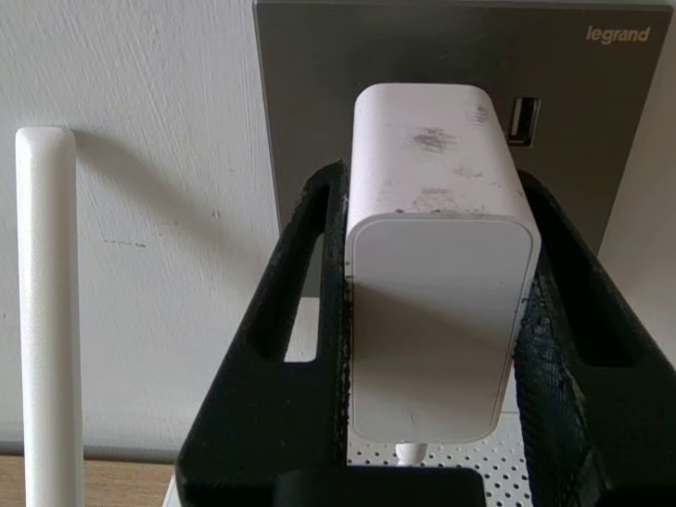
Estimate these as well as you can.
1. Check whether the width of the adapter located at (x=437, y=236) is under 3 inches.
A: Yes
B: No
A
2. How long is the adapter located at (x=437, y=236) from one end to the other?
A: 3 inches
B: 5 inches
A
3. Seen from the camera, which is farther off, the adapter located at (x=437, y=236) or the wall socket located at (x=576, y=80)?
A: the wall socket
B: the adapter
A
